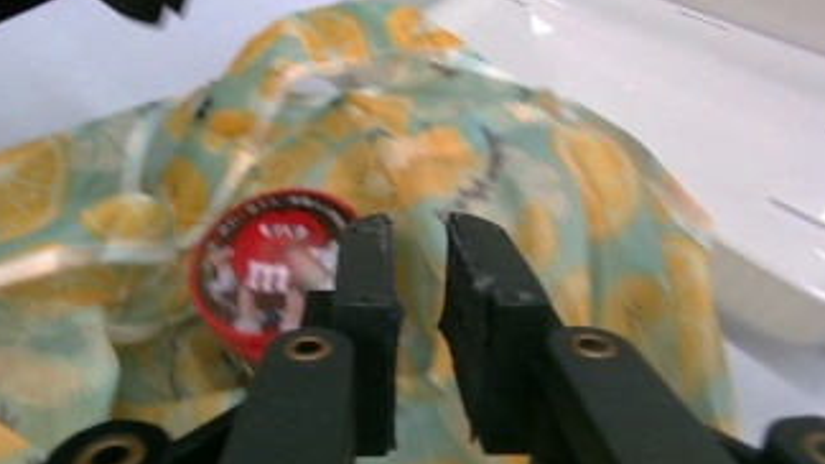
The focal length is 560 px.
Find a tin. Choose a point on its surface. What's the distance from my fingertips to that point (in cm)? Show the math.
Where the fingertips would meet: pixel (429, 276), depth ≈ 11.2 cm
Tin: pixel (263, 271), depth ≈ 18.4 cm
Ahead = object depth − fingertip depth = 18.4 − 11.2 = 7.2 cm
Right of the fingertips ≈ -5.0 cm
Down from the fingertips ≈ 0.3 cm
Total distance = √(ahead² + right² + down²) = √(7.2² + (-5.0)² + 0.3²) = 8.8 cm
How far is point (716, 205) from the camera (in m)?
0.271
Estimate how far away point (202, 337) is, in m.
0.225
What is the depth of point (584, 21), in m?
0.372
